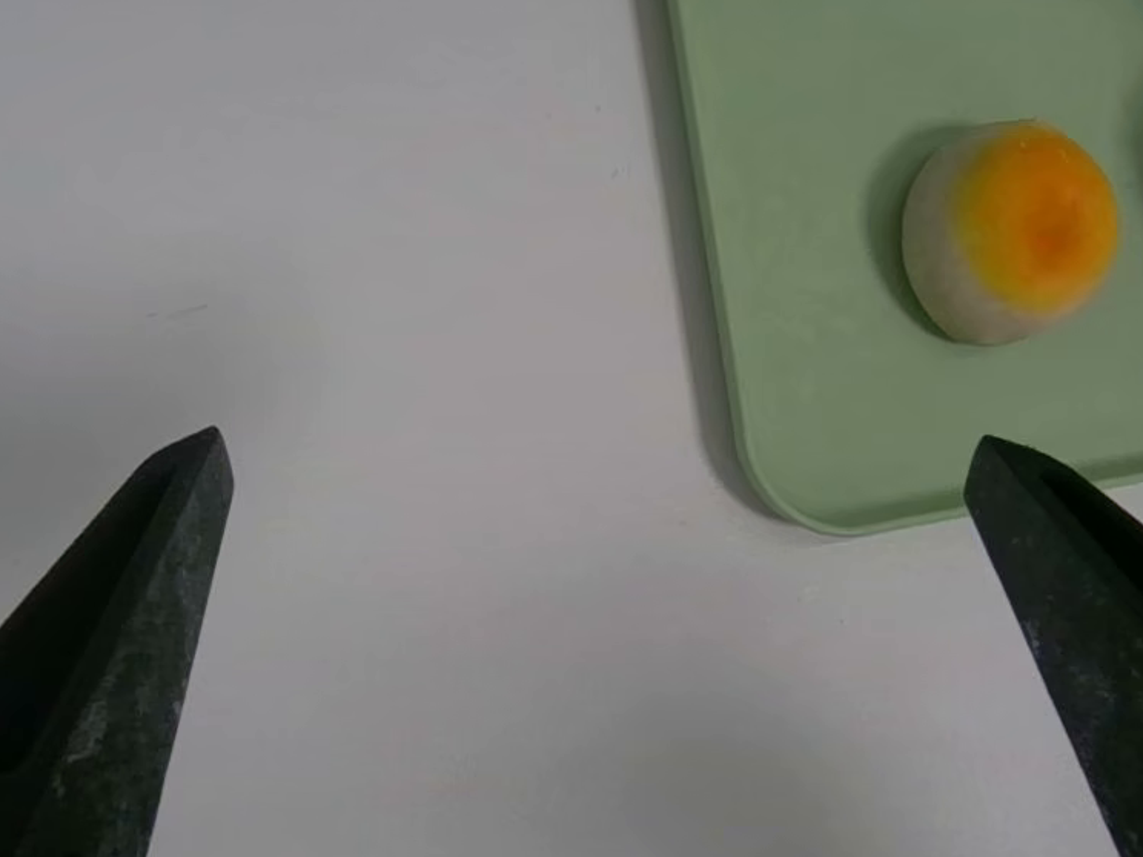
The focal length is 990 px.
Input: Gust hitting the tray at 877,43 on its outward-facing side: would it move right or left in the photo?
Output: left
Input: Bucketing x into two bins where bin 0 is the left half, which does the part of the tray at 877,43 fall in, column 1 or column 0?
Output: column 1
